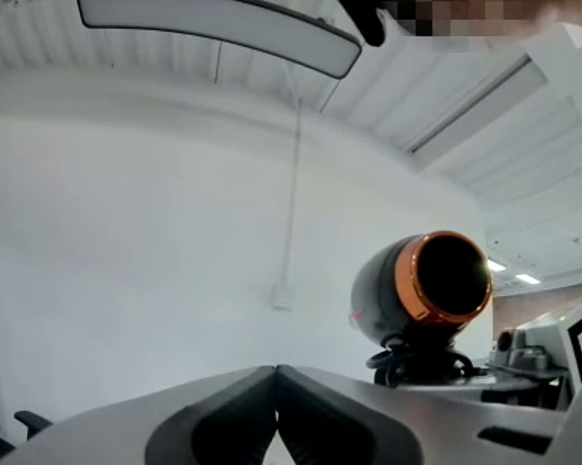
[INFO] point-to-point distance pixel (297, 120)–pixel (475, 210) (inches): 67
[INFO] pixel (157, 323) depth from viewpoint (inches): 29
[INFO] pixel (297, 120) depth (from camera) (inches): 52
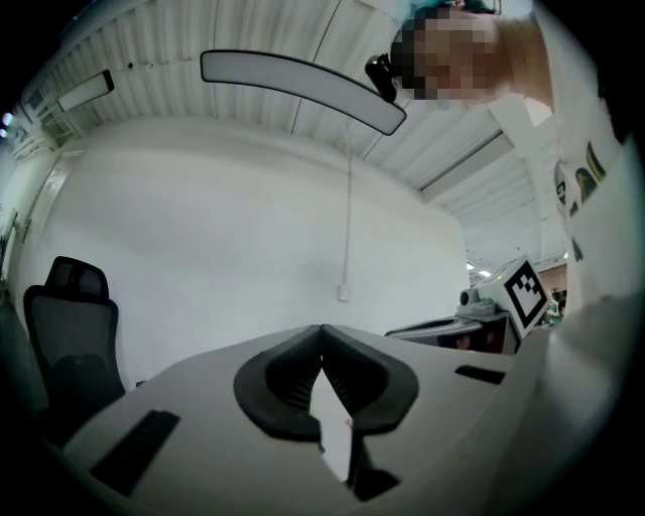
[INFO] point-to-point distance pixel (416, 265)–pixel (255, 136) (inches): 64
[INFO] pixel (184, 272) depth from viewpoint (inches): 24
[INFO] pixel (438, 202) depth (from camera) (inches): 55
